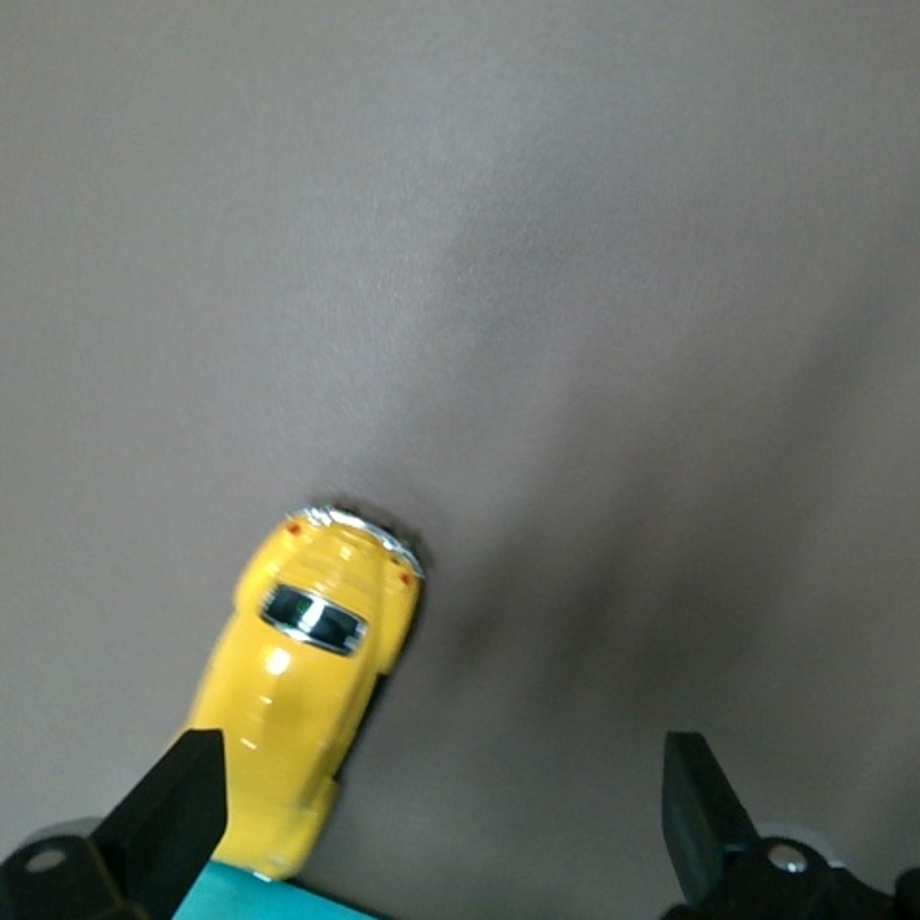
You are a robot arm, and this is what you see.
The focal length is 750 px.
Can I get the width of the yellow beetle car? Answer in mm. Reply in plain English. Looks like 43 mm.
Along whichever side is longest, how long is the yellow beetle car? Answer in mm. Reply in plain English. About 104 mm, I think.
